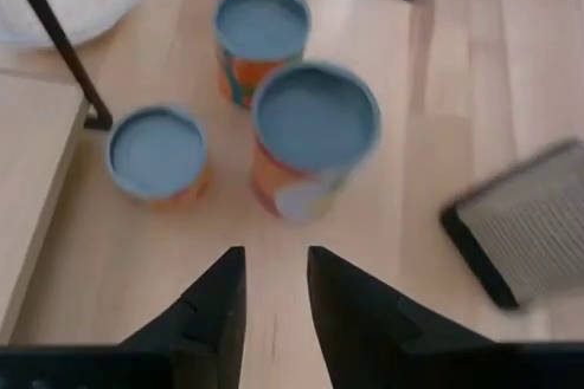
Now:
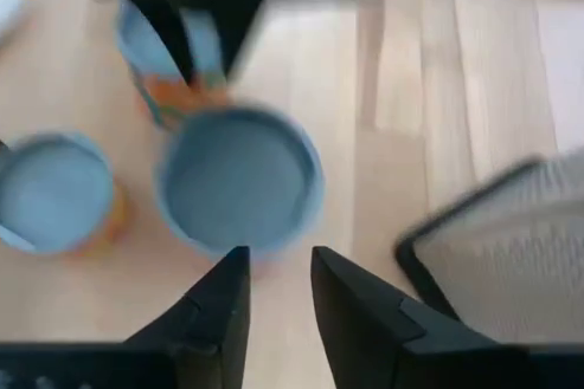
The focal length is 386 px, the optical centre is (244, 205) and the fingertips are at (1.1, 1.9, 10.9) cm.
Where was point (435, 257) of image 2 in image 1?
[477, 219]
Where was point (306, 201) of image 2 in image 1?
[364, 151]
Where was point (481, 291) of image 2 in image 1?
[518, 244]
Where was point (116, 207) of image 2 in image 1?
[205, 170]
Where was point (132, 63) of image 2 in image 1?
[227, 48]
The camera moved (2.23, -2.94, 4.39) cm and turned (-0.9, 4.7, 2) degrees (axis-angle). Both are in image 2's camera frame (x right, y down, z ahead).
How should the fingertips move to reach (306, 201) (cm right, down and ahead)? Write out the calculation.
In image 1: (364, 151)
Lens distortion: small
Without the rotation = (364, 151) rotated by (0.9, -4.7, -2) degrees = (328, 142)
Shift in y = 142 - 201 = -59 px
Pixels from centre = 142 - 205 = -63 px
Depth = (focal length · move down - pixels from centre · move ahead) / shift = (386 · (-2.94) - (-63) · 4.39) / (-59) = (-1134.84 - (-276.57)) / (-59) = -858.27 / (-59) = 14.5 cm
Right of the camera = (x - centre x) · depth / focal length = (306 - 244) · 14.5 / 386 = 2.3 cm
Down from the camera = (y - centre y) · depth / focal length = (201 - 205) · 14.5 / 386 = -0.2 cm
Offset = (right, down, depth) - fingertips = (2.3, -0.2, 14.5) - (1.1, 1.9, 10.9) = (1.2, -2.1, 3.6) cm
Would closing now pinch that exact spot? no
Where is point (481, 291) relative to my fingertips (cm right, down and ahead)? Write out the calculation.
In image 1: (518, 244)
Lens distortion: small
Without the rotation = (518, 244) rotated by (0.9, -4.7, -2) degrees = (474, 227)
Shift in y = 227 - 291 = -64 px
Pixels from centre = 227 - 205 = 22 px
Depth = (focal length · move down - pixels from centre · move ahead) / shift = (386 · (-2.94) - 22 · 4.39) / (-64) = (-1134.84 - 96.58) / (-64) = -1231.42 / (-64) = 19.2 cm
Right of the camera ≈ 12.0 cm
Down from the camera ≈ 4.4 cm
Offset = (right, down, depth) - fingertips = (12.0, 4.4, 19.2) - (1.1, 1.9, 10.9) = (10.9, 2.5, 8.3) cm
Would closing now pinch that exact spot? no
